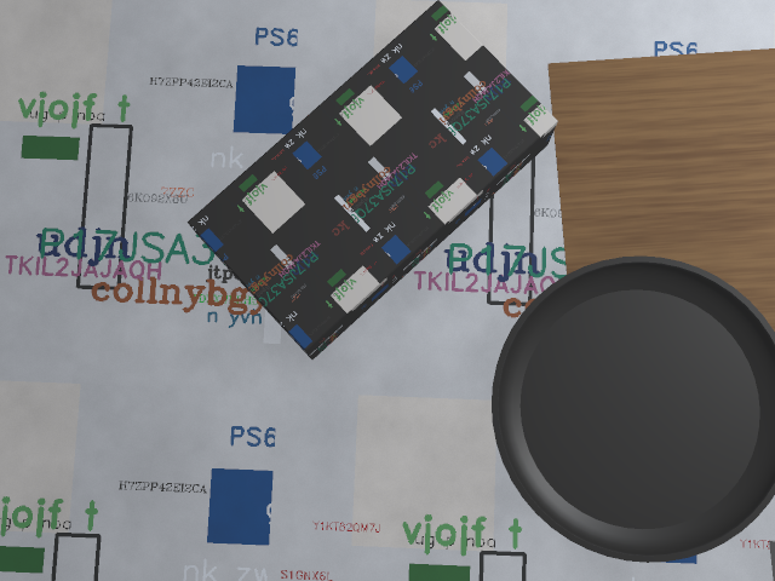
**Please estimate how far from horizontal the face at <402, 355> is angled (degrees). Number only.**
0

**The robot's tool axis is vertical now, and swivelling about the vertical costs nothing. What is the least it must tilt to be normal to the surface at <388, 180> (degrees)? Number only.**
0

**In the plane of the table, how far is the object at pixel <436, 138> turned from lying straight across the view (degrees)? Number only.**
43

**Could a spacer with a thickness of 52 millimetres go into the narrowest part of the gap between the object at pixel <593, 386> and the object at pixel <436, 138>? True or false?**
True.

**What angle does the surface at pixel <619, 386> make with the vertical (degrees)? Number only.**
90

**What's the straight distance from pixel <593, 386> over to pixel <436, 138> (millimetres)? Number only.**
208

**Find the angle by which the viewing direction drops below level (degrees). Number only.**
81

